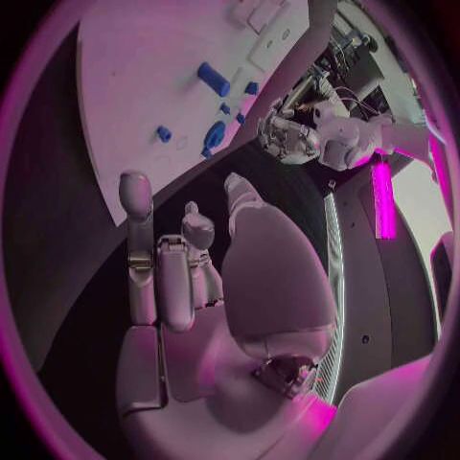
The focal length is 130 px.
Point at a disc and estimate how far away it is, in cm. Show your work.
Location: (216, 137)
Edge pixels: (209, 147), (222, 122)
Size in pixels = sqrt((222 - 209)**2 + (147 - 122)**2) = 28 px
True size ~ 5.2 cm
Depth = focal length * true size / size in pixels = 130 * 5.2 / 28 = 24.1 cm
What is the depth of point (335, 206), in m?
1.991
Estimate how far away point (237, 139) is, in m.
0.461
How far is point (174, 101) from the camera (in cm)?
10.7
